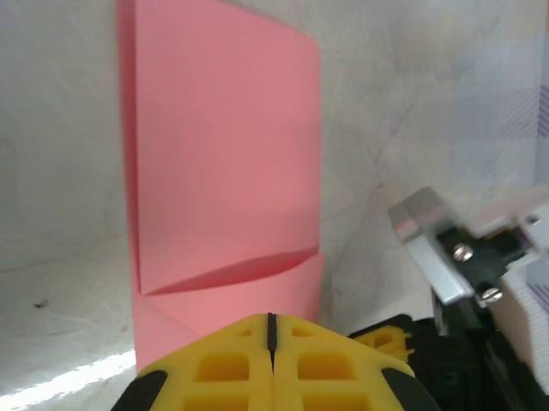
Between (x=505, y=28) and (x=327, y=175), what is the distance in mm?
363

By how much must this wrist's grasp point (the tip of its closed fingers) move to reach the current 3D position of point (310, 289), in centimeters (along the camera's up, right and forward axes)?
(-1.0, 2.2, 8.9)

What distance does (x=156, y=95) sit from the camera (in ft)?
0.385

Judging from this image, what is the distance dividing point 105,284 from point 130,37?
82 millimetres

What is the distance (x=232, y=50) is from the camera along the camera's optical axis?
13.7cm

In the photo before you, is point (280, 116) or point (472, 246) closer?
point (472, 246)

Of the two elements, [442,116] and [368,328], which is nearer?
[368,328]

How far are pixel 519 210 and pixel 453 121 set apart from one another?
0.663 feet

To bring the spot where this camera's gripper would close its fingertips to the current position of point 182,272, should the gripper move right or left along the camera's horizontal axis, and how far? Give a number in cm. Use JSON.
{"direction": "left", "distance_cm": 3.4}

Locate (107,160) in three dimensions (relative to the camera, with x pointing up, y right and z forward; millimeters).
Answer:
(15, -52, 108)

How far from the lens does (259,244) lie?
0.507 ft

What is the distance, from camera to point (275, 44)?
15.2 centimetres

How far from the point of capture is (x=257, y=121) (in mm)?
149

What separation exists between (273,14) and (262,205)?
86 mm

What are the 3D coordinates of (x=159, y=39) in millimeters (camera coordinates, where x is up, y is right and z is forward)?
(58, -38, 117)

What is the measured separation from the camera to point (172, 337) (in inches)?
5.06

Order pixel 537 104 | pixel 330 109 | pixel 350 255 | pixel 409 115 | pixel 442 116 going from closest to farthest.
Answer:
pixel 330 109
pixel 350 255
pixel 409 115
pixel 442 116
pixel 537 104

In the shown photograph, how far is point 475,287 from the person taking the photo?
127 mm

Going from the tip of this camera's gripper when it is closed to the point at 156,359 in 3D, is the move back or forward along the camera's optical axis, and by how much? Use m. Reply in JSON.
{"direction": "forward", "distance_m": 0.032}

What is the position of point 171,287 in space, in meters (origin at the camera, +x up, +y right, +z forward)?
(-0.030, -0.037, 0.127)

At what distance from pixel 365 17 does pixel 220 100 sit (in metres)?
0.121

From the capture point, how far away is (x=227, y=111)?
0.452ft

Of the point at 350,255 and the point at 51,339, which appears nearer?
the point at 51,339

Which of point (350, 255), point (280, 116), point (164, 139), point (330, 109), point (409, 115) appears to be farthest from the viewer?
point (409, 115)

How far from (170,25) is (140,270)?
8.8cm

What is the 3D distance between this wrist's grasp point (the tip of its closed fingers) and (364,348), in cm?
3.0

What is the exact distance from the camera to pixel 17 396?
0.316 ft
